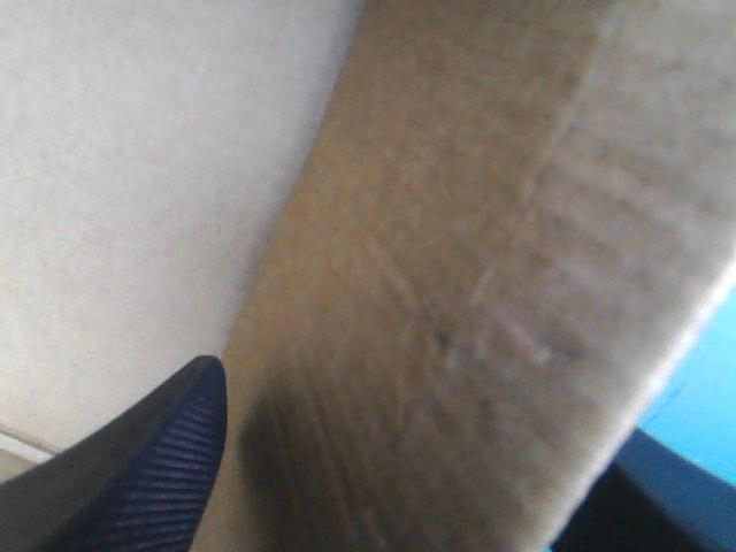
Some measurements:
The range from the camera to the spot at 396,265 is 0.095 m.
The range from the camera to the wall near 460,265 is 0.081 m.
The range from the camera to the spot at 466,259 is 0.081 m.
